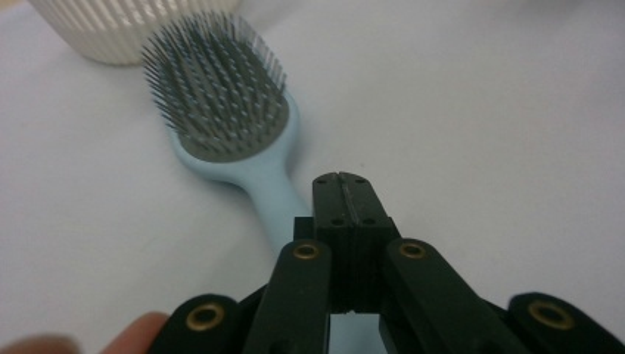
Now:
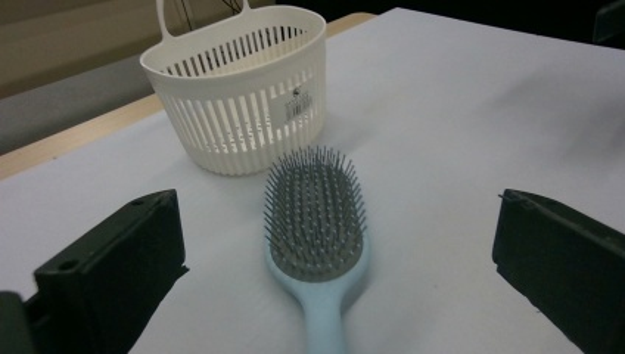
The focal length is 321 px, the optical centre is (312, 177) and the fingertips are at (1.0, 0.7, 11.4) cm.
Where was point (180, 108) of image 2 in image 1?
out of view
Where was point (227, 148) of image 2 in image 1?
[104, 25]
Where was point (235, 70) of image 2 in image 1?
out of view
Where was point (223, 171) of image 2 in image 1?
[113, 60]
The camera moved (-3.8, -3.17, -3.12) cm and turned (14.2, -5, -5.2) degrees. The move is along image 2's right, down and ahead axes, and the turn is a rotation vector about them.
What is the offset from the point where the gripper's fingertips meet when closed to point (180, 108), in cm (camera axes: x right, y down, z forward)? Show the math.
Match in image 1: out of view, so can't triangulate
Estimated depth ≈ 24.4 cm
Right of the camera = (x − centre x) × depth / focal length = (180 − 312) × 24.4 / 321 = -10.0 cm
Down from the camera = (y − centre y) × depth / focal length = (108 − 177) × 24.4 / 321 = -5.2 cm
Offset = (right, down, depth) − fingertips = (-10.0, -5.2, 24.4) − (1.0, 0.7, 11.4) = (-11.0, -5.9, 13.0) cm
Between the fingers? no
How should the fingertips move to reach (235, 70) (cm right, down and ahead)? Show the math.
Match in image 1: out of view, so can't triangulate
Estimated depth ≈ 33.0 cm
Right of the camera = (x − centre x) × depth / focal length = (235 − 312) × 33.0 / 321 = -7.9 cm
Down from the camera = (y − centre y) × depth / focal length = (70 − 177) × 33.0 / 321 = -11.0 cm
Offset = (right, down, depth) − fingertips = (-7.9, -11.0, 33.0) − (1.0, 0.7, 11.4) = (-8.9, -11.7, 21.6) cm
Between the fingers? no
